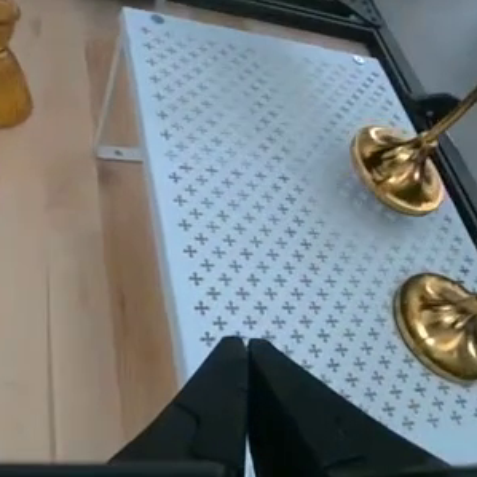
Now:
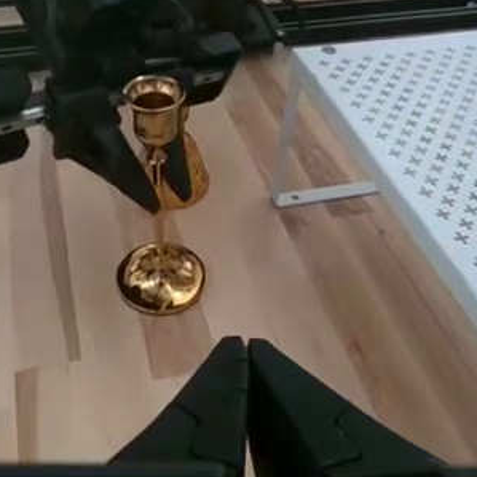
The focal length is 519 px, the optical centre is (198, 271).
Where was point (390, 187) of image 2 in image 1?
[147, 164]
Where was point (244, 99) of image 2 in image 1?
[108, 43]
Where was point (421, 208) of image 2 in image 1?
[163, 191]
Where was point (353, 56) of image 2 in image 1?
[177, 32]
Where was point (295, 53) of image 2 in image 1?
[124, 12]
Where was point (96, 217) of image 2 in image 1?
out of view
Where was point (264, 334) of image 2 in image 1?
[39, 273]
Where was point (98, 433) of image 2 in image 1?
out of view
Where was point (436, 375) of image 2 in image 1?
hidden
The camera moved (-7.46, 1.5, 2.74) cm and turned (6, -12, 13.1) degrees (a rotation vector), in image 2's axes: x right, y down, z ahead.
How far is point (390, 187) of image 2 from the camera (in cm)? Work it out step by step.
Same point in image 1: (147, 164)
Lens distortion: small
Without the rotation = (147, 164) rotated by (-6, 12, -13.1) degrees = (239, 221)
Parallax in x = 239 - 390 = -151 px
Pixels from centre = 239 - 198 = 41 px
Depth = (focal length * move right - pixels from centre * move ahead) / parallax = (519 * (-7.46) - 41 * 2.74) / (-151) = (-3871.74 - 112.34) / (-151) = -3984.08 / (-151) = 26.4 cm
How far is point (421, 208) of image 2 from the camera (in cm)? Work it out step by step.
Same point in image 1: (163, 191)
Lens distortion: small
Without the rotation = (163, 191) rotated by (-6, 12, -13.1) degrees = (260, 243)
Parallax in x = 260 - 421 = -161 px
Pixels from centre = 260 - 198 = 62 px
Depth = (focal length * move right - pixels from centre * move ahead) / parallax = (519 * (-7.46) - 62 * 2.74) / (-161) = (-3871.74 - 169.88) / (-161) = -4041.62 / (-161) = 25.1 cm
